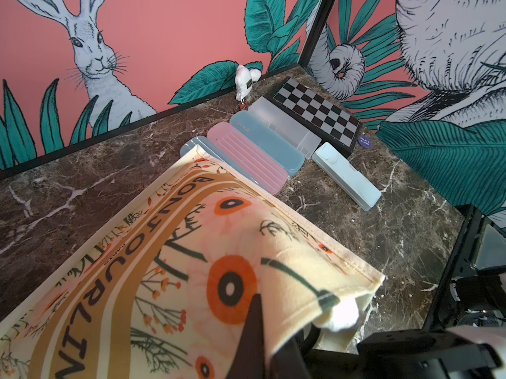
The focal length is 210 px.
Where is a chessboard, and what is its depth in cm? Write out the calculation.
Location: (332, 123)
Endpoints: (275, 89), (356, 140)
Size in pixels = sqrt((356 - 275)^2 + (140 - 89)^2) = 96 px
Real size ≈ 28.1 cm
Distance from the camera = focal length * real size / size in pixels = 210 * 28.1 / 96 = 61.5 cm
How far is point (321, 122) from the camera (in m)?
0.62
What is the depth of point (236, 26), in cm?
54.3
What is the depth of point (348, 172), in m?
0.57
